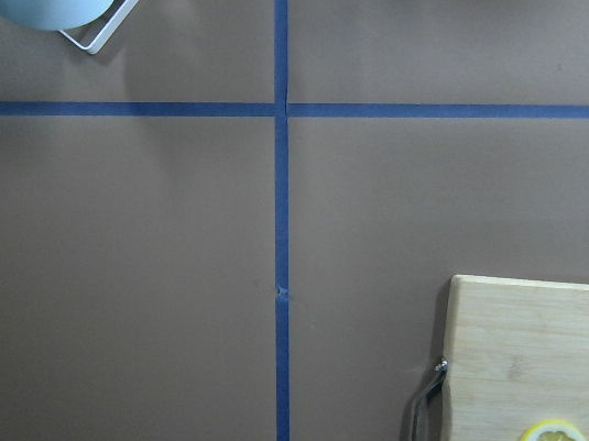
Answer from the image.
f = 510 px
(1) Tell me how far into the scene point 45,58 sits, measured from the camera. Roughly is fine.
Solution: About 36 centimeters.
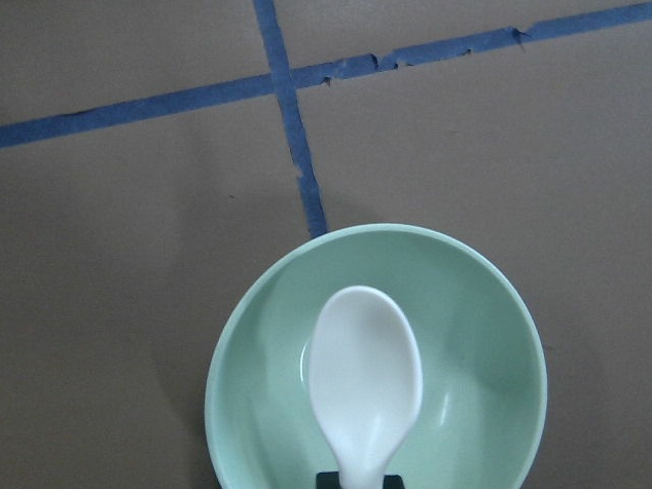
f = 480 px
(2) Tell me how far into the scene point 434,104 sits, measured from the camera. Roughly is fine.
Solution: About 24 centimeters.
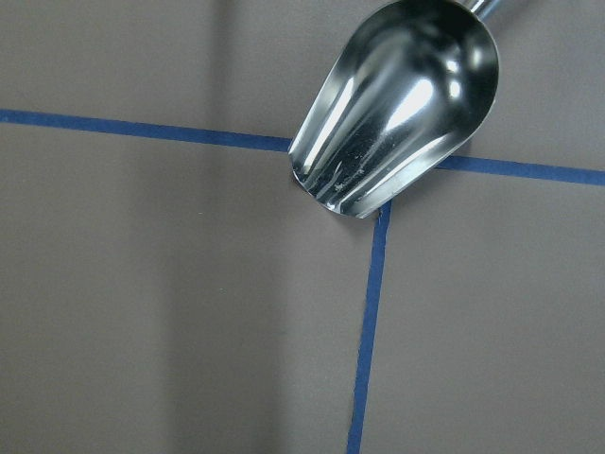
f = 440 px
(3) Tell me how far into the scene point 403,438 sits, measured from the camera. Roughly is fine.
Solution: About 33 centimeters.
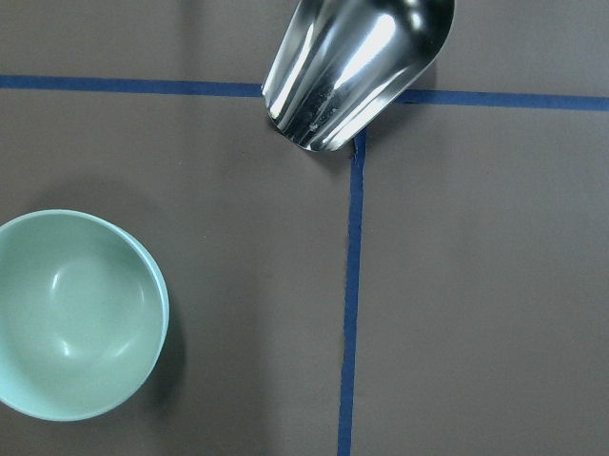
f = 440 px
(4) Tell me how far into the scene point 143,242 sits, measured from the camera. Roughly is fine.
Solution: About 33 centimeters.
